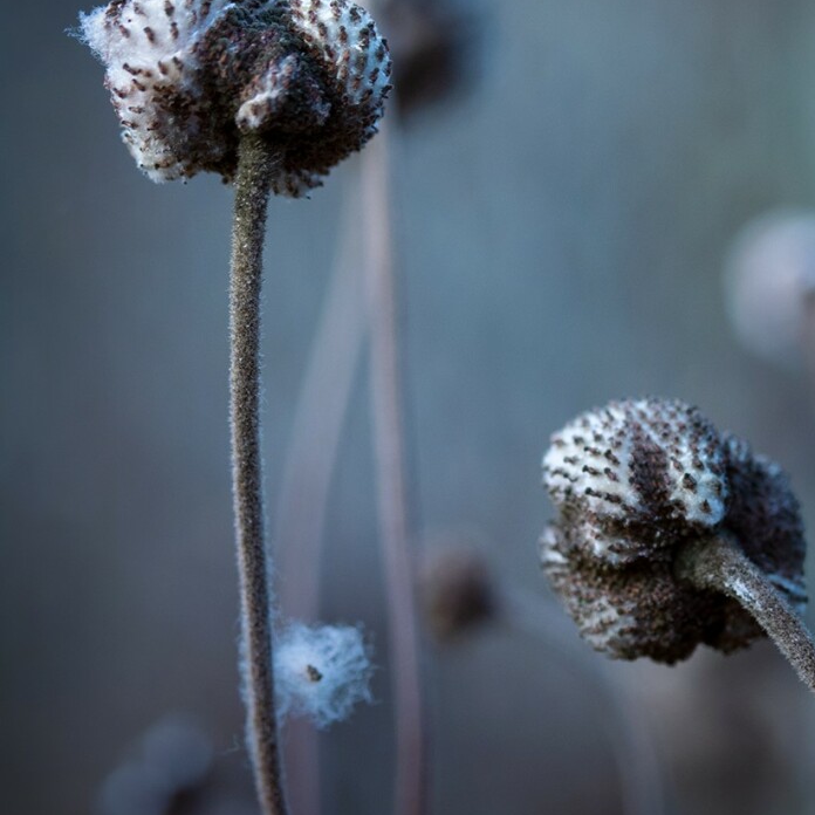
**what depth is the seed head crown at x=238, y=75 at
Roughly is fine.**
11 centimeters

